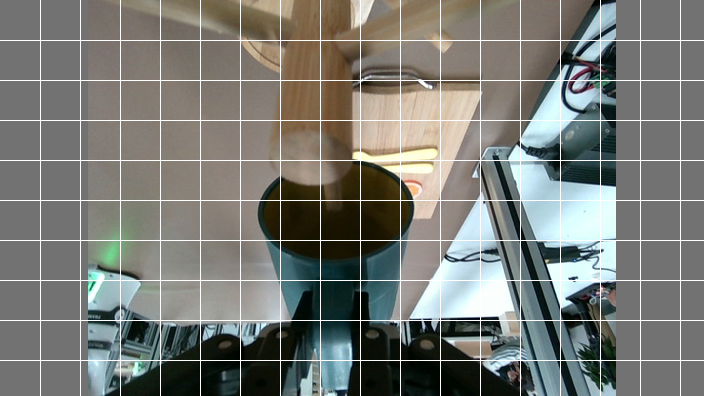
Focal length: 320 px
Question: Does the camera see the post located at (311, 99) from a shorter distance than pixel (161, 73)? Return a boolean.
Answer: True

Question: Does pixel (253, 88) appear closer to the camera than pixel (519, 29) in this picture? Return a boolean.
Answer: False

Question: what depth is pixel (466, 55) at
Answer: Roughly 37.7 centimetres.

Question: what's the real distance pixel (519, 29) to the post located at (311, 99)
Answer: Roughly 37.0 centimetres.

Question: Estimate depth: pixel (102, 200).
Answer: Roughly 62.2 centimetres.

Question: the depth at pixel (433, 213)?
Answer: Roughly 68.6 centimetres.

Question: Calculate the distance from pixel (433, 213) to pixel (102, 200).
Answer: Roughly 66.7 centimetres.

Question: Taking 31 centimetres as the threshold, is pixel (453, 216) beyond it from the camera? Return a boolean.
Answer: True

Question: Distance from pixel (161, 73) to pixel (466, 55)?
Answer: Roughly 37.0 centimetres.

